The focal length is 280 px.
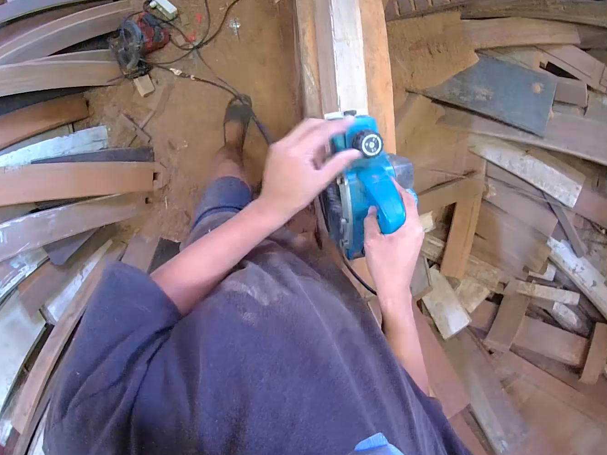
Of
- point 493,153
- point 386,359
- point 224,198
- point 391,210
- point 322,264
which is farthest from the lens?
point 493,153

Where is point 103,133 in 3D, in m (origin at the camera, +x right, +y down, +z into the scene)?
(-0.963, -0.432, 1.042)

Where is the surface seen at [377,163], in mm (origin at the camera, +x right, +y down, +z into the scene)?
(111, -97, 408)

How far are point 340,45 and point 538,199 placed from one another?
4.120 feet

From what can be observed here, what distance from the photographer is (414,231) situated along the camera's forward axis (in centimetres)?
34.9

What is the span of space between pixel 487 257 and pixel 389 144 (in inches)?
41.09

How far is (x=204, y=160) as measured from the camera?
3.931 ft

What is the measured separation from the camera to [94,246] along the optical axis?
1.16m

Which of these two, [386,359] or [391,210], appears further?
[391,210]

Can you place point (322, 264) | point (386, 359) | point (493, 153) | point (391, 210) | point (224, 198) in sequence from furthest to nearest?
point (493, 153) > point (224, 198) > point (322, 264) > point (391, 210) > point (386, 359)

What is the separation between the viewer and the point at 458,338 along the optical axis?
1206 mm

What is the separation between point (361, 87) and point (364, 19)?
22.7 centimetres

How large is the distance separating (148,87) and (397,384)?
1321 millimetres

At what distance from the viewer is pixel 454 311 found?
124.5 centimetres

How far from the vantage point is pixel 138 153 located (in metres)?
1.12

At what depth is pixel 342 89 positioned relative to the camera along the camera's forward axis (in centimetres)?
42.2

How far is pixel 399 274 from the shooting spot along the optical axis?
357 millimetres

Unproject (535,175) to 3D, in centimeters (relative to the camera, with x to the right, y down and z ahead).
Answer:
(107.3, -23.6, 96.3)

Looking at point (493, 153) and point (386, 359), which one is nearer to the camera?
point (386, 359)

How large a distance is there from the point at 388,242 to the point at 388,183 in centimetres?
8.5

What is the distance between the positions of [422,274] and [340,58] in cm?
121.8

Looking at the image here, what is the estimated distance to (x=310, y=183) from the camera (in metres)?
0.36
